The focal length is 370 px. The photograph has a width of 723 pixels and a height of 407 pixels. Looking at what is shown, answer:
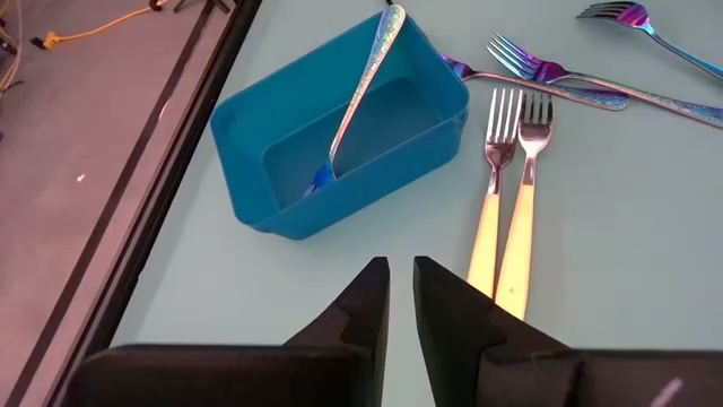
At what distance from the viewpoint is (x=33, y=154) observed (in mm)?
1975

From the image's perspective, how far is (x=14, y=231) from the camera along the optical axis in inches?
68.96

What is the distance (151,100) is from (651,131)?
2.126 m

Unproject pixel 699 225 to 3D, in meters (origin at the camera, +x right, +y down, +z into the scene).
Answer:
(0.222, 0.012, 0.240)

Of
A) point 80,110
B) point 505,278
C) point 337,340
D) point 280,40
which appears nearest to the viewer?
point 337,340

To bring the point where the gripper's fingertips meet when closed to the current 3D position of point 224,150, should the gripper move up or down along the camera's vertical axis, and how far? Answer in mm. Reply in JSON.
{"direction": "up", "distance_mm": 65}

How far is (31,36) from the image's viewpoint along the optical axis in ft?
8.131

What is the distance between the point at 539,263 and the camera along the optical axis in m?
0.256

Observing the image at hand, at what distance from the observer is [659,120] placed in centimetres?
27.3

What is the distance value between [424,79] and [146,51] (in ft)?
7.529

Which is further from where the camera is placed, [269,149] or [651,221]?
[269,149]

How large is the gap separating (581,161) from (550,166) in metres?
0.022

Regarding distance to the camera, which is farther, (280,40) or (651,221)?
(280,40)

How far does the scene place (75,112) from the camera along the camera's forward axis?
2024 millimetres

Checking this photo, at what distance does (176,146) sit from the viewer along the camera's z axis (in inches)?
15.23

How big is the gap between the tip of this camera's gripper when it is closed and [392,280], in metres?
0.174

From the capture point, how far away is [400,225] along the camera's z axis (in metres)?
0.296

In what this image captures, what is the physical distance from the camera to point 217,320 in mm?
307

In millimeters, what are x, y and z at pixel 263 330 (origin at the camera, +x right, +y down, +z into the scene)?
(-81, 99, 292)

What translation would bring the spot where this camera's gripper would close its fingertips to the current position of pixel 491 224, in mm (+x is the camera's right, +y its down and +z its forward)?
(82, -6, 156)

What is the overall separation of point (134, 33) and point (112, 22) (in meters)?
0.285

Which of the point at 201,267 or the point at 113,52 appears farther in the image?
the point at 113,52

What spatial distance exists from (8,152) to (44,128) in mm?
242

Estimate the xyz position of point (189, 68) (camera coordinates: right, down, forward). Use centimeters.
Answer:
(-90.6, -71.5, 187.3)

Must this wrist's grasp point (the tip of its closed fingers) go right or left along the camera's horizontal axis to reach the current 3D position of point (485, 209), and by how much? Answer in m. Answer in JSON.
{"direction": "right", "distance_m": 0.080}

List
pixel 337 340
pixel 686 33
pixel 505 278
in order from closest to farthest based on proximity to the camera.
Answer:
1. pixel 337 340
2. pixel 505 278
3. pixel 686 33

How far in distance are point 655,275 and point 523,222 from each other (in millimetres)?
87
